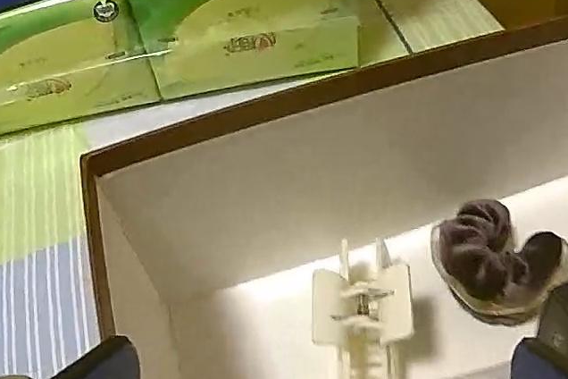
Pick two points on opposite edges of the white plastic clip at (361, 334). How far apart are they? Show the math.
Physical size ≈ 3.9 cm
Edges: (313, 334), (412, 334)
Apparent size = 412 - 313 = 99 px
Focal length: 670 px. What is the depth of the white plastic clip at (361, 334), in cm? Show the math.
Distance from the camera = focal length · physical size / apparent size = 670 · 3.9 / 99 = 26.4 cm
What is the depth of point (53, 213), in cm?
36.0
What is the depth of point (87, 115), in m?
0.404
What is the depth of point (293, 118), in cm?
24.9
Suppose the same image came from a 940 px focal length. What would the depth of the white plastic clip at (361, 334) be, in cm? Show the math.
Distance from the camera = focal length · physical size / apparent size = 940 · 3.9 / 99 = 37.0 cm
